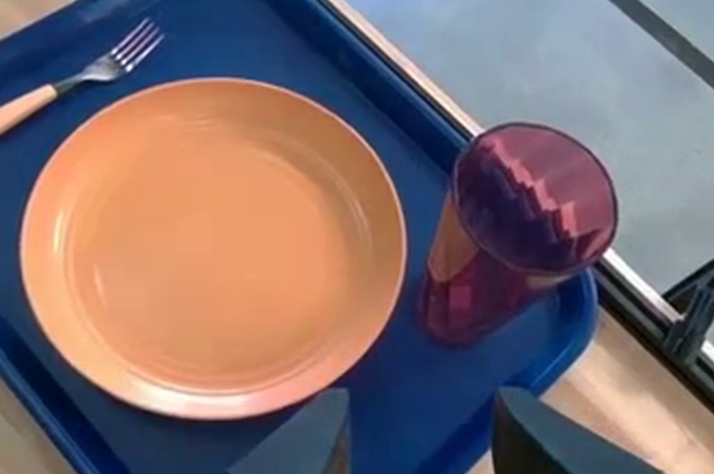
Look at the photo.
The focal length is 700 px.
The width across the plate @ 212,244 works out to 24.8 cm.
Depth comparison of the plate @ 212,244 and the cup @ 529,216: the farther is the plate.
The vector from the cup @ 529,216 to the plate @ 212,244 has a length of 23.2 cm.
